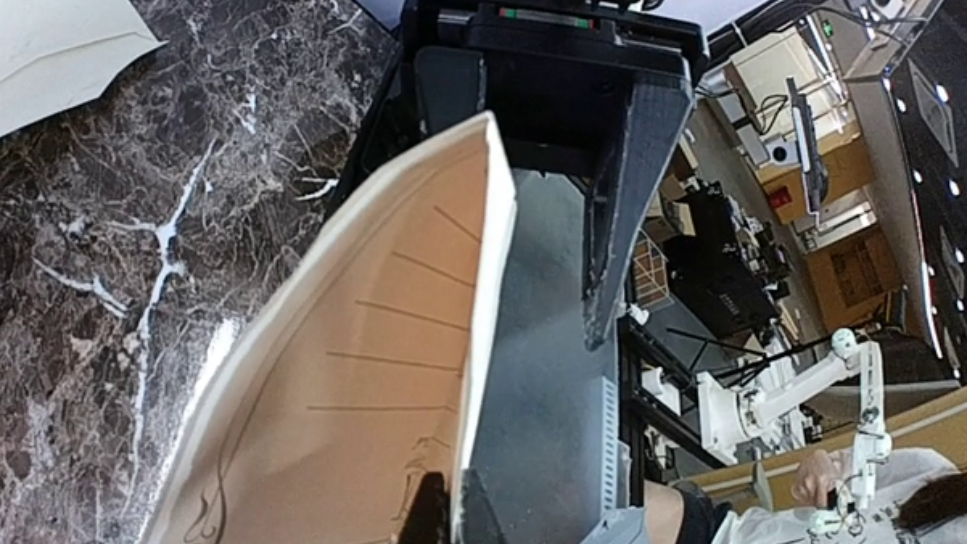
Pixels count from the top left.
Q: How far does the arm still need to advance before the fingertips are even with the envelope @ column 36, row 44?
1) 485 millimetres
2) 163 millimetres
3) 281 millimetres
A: 3
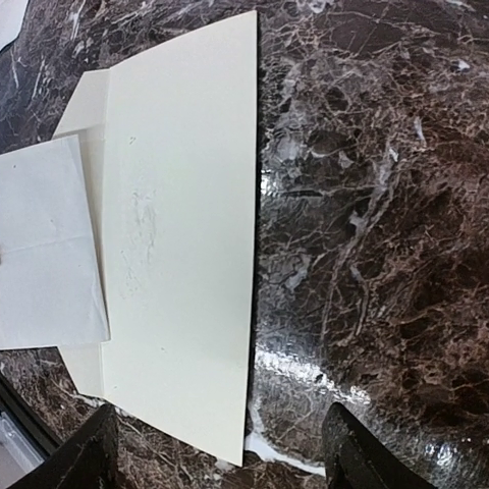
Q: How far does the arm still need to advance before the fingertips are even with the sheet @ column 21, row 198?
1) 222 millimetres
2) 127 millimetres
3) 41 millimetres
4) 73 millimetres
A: 2
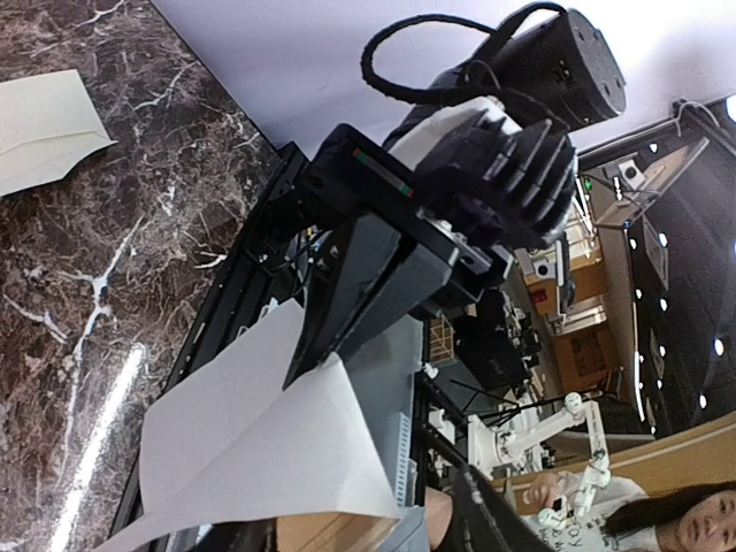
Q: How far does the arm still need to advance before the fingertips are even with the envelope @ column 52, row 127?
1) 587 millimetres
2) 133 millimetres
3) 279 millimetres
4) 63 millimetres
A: 3
